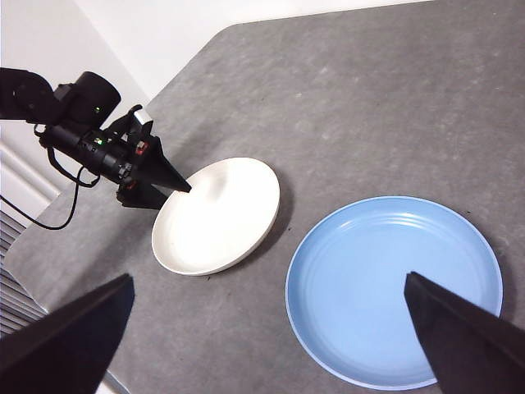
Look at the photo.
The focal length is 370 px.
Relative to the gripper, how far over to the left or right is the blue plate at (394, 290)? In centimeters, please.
12.3 cm to the right
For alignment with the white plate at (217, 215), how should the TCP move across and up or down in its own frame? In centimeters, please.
7.5 cm to the left / 14.9 cm down
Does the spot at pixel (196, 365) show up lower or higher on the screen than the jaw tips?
lower
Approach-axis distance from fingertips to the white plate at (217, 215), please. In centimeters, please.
38.8 cm
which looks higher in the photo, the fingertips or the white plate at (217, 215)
the white plate at (217, 215)
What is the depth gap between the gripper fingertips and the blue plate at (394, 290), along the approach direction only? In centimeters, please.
20.4 cm
